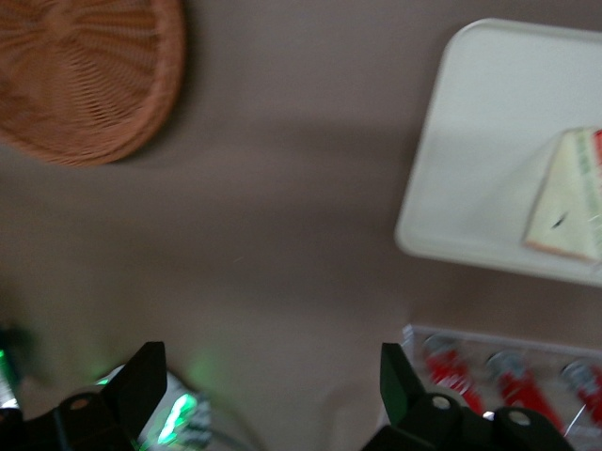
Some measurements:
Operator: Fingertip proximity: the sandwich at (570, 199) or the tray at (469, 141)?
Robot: The tray
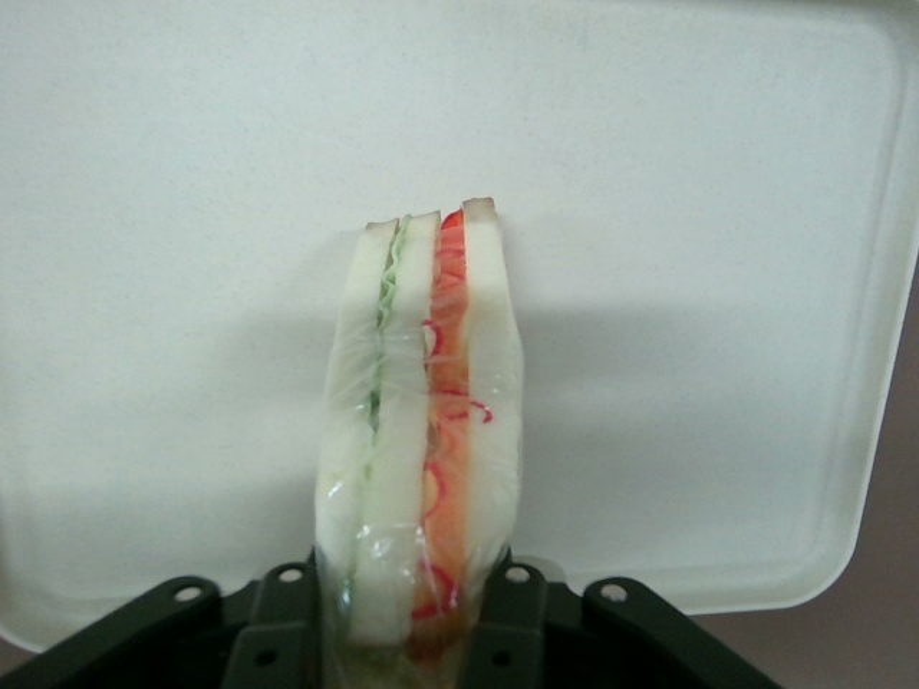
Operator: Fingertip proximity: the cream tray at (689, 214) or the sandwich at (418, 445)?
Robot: The sandwich
